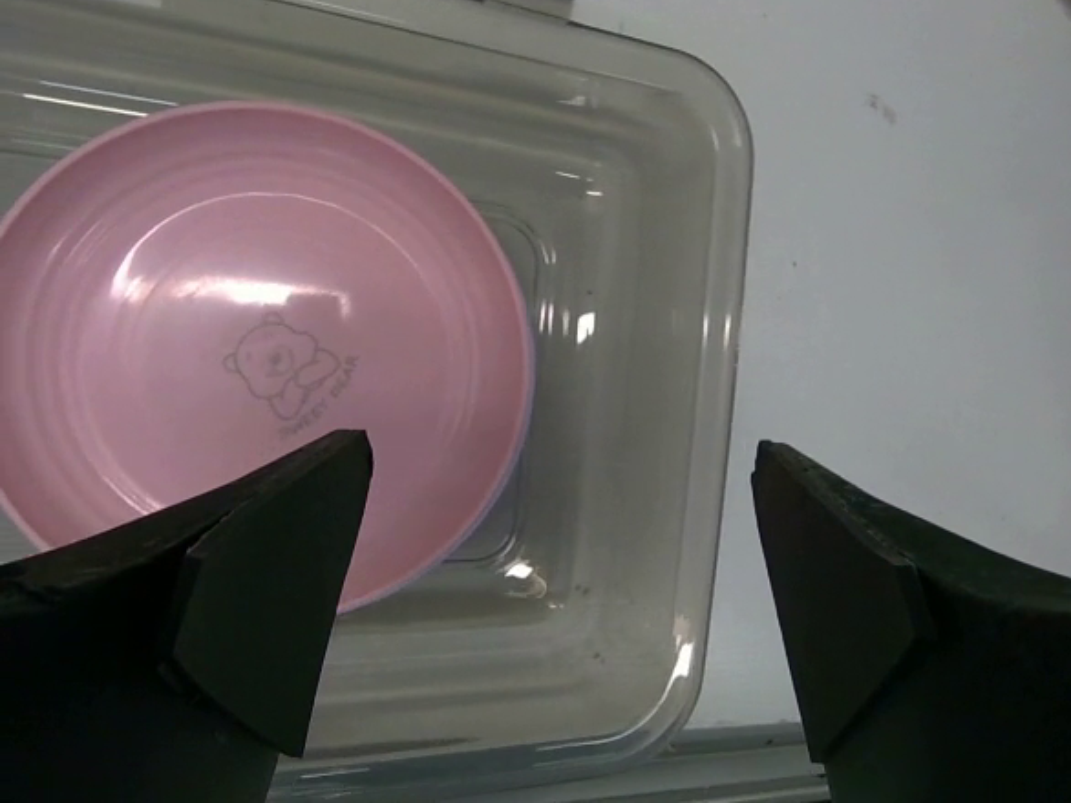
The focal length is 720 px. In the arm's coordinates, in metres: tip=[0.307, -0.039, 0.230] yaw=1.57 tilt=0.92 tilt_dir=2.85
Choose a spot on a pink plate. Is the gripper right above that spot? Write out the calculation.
Pink plate: at (238, 280)
Where the gripper would land: (429, 403)
Gap right in the picture ≈ -0.076 m
Gap up in the picture ≈ 0.050 m
Picture right, in the arm's axes = (cos(yaw), sin(yaw)) = (cos(1.57), sin(1.57)) = (0.001, 1.000)
Picture up, in the arm's axes = (-sin(yaw), cos(yaw)) = (-1.000, 0.001)
Move = gap right * picture right + gap up * picture up = -0.076 * (0.001, 1.000) + 0.050 * (-1.000, 0.001) = (-0.050, -0.076) m
Goal = tip + move = (0.307, -0.039) + (-0.050, -0.076) = (0.257, -0.115) m
Distance to move = sqrt((-0.050)^2 + (-0.076)^2) = 0.091 m
Lined up (within 0.02 m)? 0.091 >= 0.02, so no
